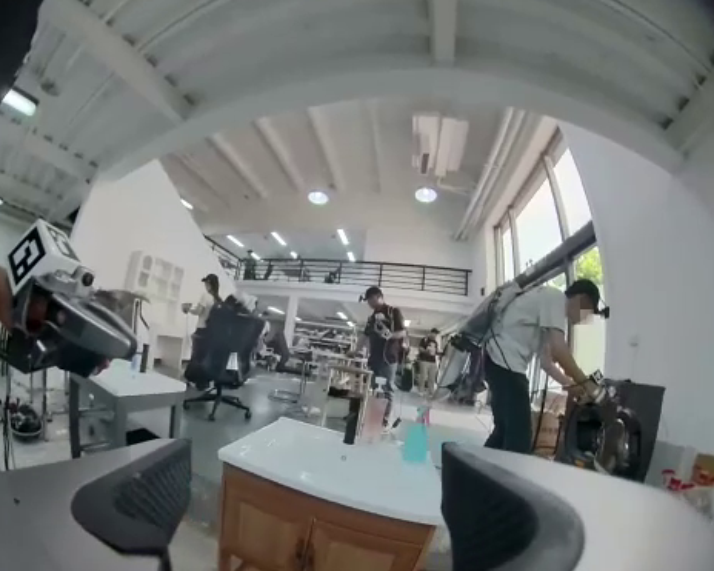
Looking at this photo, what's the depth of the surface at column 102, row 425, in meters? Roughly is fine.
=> 0.73
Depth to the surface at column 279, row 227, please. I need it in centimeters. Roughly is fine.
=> 798
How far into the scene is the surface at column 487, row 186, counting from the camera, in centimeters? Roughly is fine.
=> 530
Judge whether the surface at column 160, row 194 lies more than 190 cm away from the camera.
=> yes
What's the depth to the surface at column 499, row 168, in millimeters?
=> 4697
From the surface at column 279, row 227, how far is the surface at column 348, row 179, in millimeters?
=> 2845
